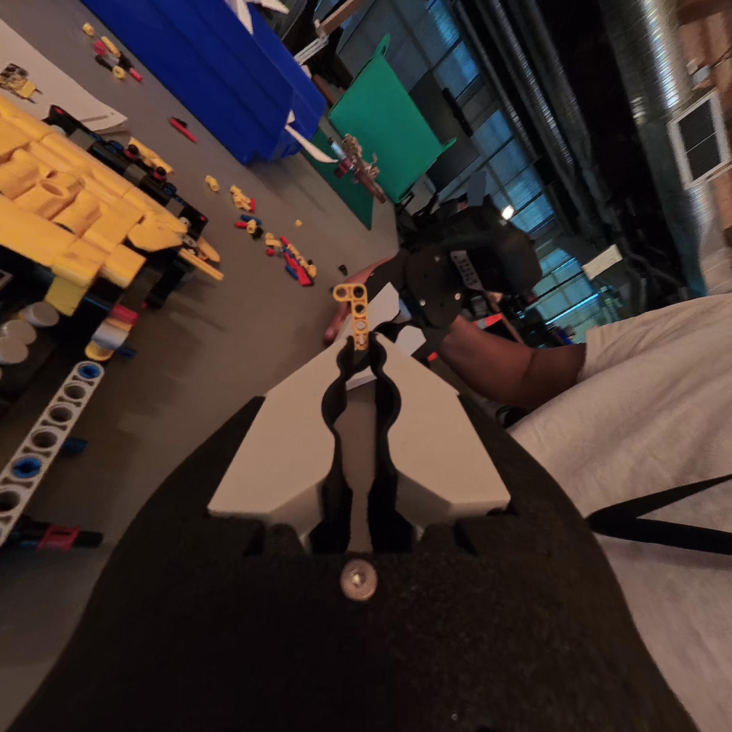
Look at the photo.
If I'm looking through this camera, how far away is the point at (157, 232)?

120 mm.

How far off is the point at (670, 50) from the point at (314, 119)?

3726 mm.

the depth at the point at (126, 355)?

147 mm.

distance camera the point at (486, 518)

63 mm.

